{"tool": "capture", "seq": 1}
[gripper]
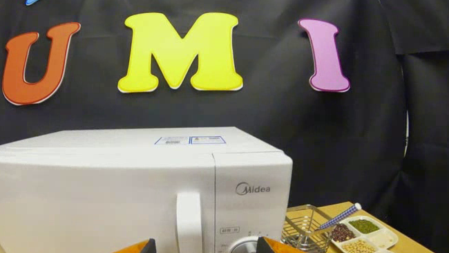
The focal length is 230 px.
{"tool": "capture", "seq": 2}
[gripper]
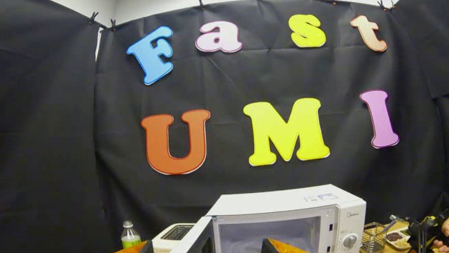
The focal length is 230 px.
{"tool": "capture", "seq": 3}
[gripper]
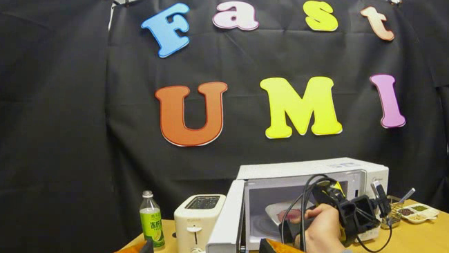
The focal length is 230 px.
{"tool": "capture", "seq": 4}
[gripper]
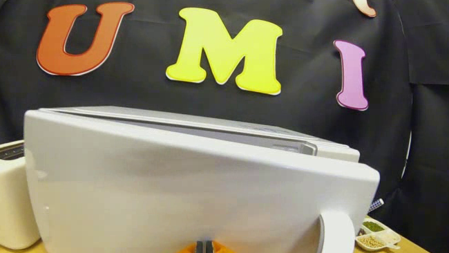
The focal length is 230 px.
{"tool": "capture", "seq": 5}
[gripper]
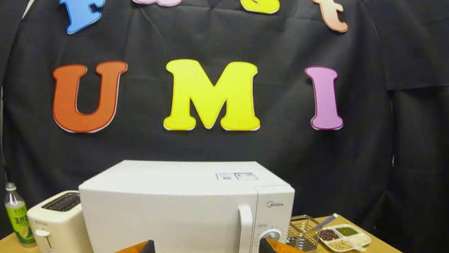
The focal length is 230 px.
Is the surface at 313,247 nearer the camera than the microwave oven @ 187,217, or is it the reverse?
the microwave oven @ 187,217
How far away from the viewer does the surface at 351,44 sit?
83.7 cm
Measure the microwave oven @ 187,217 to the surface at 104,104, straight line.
56.0 cm
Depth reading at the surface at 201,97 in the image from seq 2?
94.7 cm
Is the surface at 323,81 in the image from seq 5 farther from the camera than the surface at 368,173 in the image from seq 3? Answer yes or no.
yes
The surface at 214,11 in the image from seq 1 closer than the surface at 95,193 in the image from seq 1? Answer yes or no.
no
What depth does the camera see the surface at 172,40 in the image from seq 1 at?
56.5 cm
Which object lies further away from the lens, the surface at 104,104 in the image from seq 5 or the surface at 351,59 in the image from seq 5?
the surface at 351,59 in the image from seq 5
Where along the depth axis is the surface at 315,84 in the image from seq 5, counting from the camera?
79.5 cm
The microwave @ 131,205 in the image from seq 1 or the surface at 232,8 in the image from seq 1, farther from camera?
the surface at 232,8 in the image from seq 1
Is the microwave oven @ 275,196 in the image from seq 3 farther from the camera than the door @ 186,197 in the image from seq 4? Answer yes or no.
yes
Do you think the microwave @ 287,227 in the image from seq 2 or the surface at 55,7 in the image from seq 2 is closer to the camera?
the microwave @ 287,227 in the image from seq 2
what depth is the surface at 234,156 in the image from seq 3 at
86.4 cm
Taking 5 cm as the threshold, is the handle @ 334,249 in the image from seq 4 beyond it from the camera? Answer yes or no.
yes
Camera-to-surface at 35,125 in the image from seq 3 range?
55.3 cm
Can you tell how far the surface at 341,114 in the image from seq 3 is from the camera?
85.7 cm
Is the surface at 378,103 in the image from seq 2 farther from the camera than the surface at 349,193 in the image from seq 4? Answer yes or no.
yes
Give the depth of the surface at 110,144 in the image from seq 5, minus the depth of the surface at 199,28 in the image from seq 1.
10.1 cm
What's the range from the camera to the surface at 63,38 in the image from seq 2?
77.3 cm
